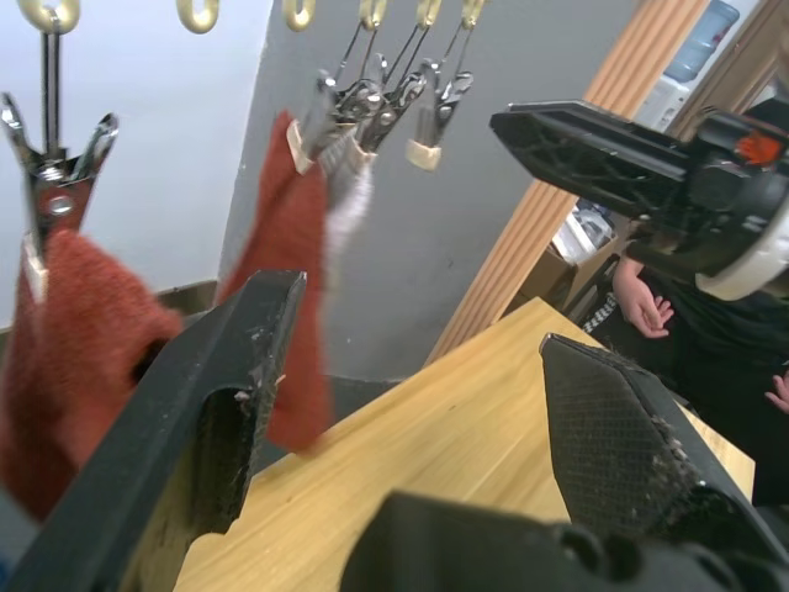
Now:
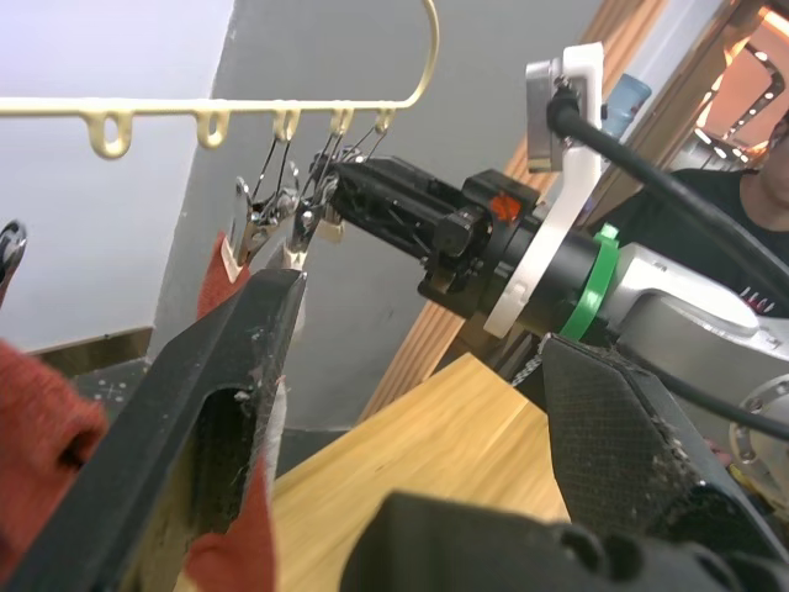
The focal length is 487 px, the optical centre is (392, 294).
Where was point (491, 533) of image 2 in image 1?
on the gripper
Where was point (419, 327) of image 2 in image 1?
[488, 269]
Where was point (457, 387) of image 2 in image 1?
[528, 331]
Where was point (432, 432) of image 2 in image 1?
[503, 374]
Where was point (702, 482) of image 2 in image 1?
on the gripper
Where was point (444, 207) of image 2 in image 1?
moved
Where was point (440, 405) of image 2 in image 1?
[511, 348]
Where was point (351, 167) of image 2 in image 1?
moved
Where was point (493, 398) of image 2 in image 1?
hidden
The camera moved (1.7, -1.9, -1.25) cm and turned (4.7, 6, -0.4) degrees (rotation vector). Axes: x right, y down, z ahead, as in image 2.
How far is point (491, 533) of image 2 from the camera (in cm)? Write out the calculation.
Match in image 1: it moves with the camera, so can't triangulate
Estimated depth ≈ 4.3 cm
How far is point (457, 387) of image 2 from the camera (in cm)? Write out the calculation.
Match in image 1: (528, 331)
Lens distortion: small
Corrected for the turn = (528, 331) rotated by (-4.7, -6, 0.4) degrees = (475, 371)
Shift in x = 475 − 457 = 18 px
Pixels from centre = 475 − 392 = 83 px
Depth = (focal length × move right − pixels from centre × move ahead) ÷ shift = (487 × 1.7 − 83 × (-1.25)) ÷ 18 = (827.9 − (-103.75)) ÷ 18 = 931.65 ÷ 18 = 51.8 cm
